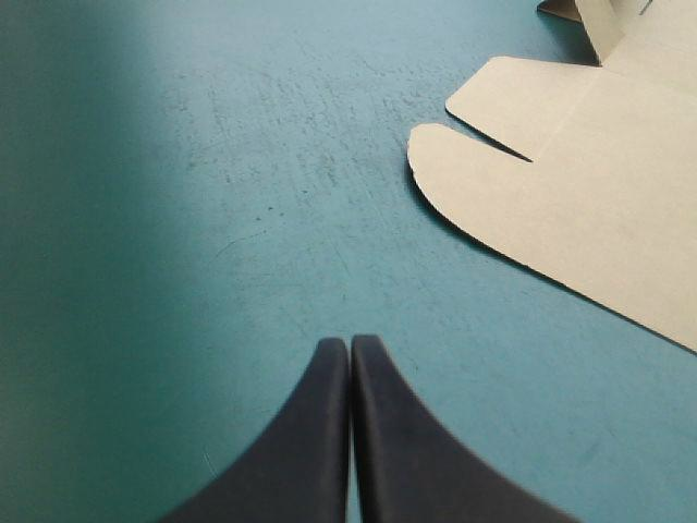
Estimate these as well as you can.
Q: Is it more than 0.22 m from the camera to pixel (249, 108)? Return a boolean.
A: true
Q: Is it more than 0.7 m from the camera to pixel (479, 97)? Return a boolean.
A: false
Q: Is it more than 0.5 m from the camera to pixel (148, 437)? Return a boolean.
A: false
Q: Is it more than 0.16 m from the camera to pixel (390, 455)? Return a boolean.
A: false
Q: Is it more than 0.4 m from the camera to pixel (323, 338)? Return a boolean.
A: false
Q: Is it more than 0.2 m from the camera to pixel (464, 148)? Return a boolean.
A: true
